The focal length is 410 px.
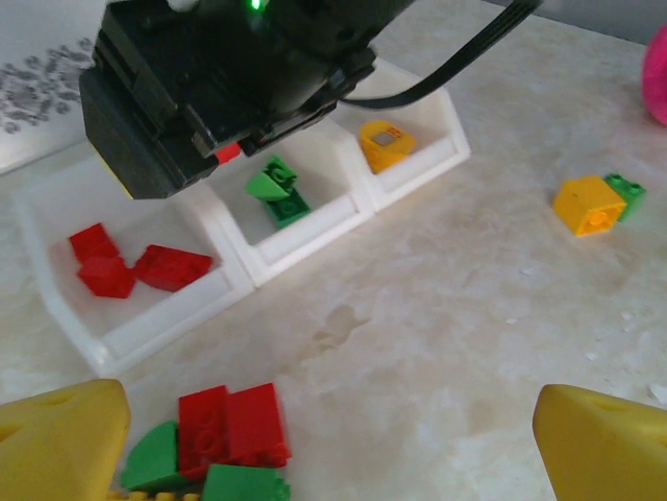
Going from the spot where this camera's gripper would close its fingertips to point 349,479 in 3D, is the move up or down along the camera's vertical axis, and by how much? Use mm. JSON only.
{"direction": "down", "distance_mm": 102}

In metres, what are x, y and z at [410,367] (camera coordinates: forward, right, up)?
(0.288, 0.059, -0.080)

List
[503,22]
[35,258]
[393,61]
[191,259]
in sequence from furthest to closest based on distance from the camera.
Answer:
[393,61] > [191,259] > [35,258] > [503,22]

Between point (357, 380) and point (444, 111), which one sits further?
point (444, 111)

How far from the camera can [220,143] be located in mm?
157

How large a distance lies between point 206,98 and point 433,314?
0.229m

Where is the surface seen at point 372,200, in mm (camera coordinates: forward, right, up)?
(349, 39, 45)

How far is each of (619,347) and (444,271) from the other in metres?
0.131

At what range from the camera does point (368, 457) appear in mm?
253

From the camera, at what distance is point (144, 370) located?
307 mm

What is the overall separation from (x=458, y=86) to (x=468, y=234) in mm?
262

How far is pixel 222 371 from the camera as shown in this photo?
300 millimetres

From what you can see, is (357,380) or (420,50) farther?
(420,50)

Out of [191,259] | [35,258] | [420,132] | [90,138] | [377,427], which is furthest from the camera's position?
[420,132]

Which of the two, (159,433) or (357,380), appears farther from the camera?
(357,380)

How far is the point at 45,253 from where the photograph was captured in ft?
0.940

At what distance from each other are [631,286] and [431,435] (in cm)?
19.9

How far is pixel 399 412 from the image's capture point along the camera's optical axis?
0.269 meters

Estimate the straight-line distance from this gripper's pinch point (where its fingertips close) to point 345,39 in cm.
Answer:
11.7

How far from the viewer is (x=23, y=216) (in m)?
0.315

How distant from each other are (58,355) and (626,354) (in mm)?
421

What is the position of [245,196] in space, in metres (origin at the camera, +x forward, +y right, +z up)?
(0.418, -0.083, 0.058)

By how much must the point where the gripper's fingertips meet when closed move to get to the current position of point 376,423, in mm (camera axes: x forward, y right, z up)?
(172, 32, -76)

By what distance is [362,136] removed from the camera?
0.411m

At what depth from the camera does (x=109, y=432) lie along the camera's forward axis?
0.088m

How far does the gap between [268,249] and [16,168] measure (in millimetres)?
399

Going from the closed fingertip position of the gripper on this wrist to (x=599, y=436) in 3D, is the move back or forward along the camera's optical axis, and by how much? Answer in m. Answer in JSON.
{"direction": "back", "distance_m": 0.021}
